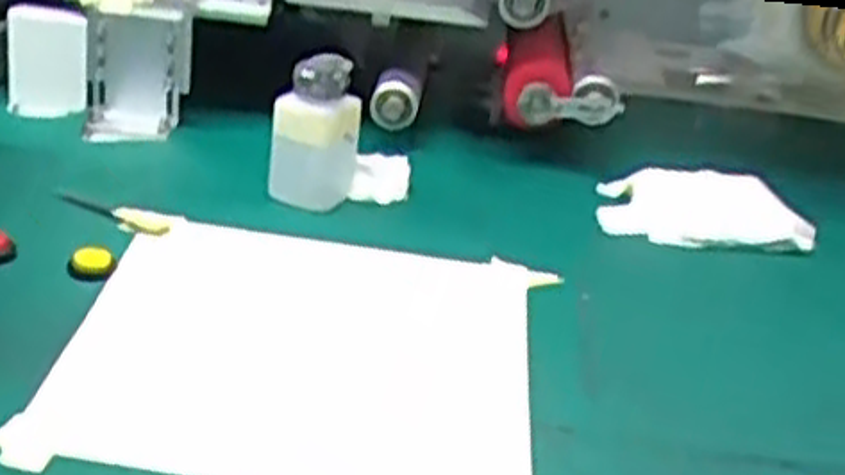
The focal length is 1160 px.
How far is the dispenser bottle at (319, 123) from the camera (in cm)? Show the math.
Edge pixels: (322, 53), (311, 212)
Actual size ≈ 13.5 cm
Size in pixels = √((322 - 311)² + (212 - 53)²) = 159 px
Depth = focal length · actual size / size in pixels = 1160 · 13.5 / 159 = 98.5 cm
